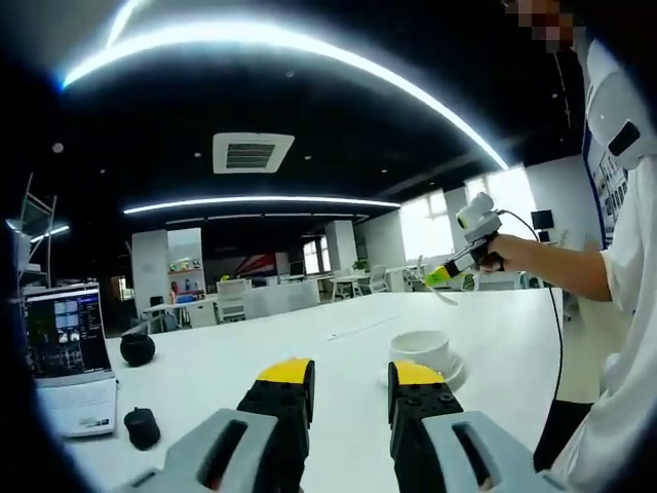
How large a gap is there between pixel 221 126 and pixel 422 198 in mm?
4965

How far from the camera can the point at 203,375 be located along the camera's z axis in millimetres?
374

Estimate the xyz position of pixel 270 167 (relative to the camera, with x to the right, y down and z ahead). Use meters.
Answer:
(-1.034, -1.315, 2.652)

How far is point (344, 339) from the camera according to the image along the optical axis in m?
0.596

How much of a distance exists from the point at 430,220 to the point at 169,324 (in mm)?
6641

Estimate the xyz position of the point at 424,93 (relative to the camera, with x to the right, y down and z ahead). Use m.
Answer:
(0.814, -1.754, 1.623)

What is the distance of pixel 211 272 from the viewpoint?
4.600m

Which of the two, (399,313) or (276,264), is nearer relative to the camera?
(399,313)

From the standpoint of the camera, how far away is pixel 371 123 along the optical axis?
2.258 m

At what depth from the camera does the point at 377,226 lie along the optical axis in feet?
21.661

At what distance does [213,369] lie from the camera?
41.2 centimetres

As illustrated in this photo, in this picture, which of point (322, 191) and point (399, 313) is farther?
point (322, 191)

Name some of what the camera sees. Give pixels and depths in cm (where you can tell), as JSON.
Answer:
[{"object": "black computer mouse", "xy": [141, 427]}, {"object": "open laptop", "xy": [64, 349]}, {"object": "white saucer", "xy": [452, 371], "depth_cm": 28.8}, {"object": "white tabletop", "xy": [310, 351], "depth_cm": 52.7}, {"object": "white ceramic cup", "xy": [426, 349]}]

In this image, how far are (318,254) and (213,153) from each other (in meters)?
4.328

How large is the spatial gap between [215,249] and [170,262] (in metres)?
1.827

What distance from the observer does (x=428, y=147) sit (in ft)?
9.607

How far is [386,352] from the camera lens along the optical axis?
0.457 meters

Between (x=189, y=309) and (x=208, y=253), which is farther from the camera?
(x=208, y=253)
